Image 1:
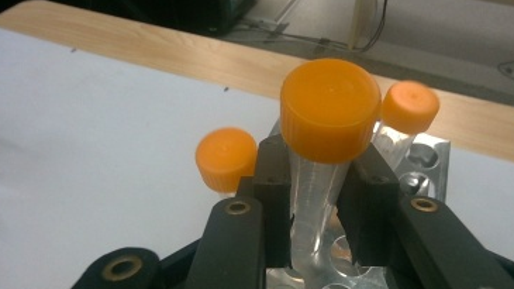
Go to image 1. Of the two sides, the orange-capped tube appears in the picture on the right.
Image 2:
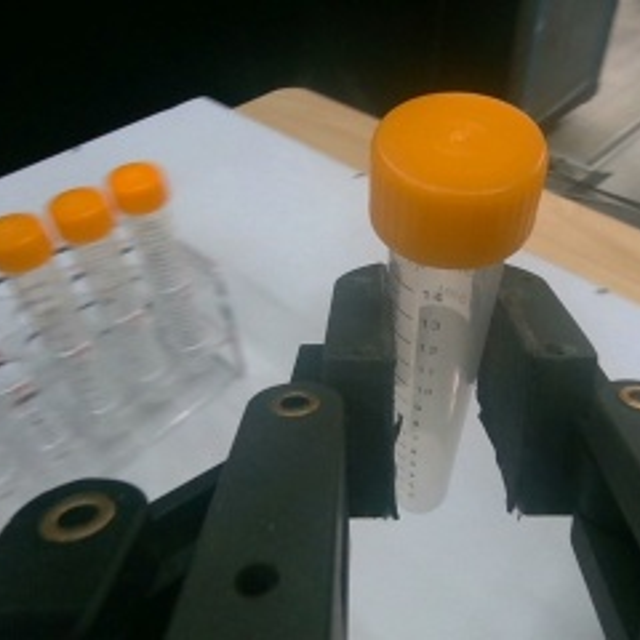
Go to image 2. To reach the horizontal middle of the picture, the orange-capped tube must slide left.
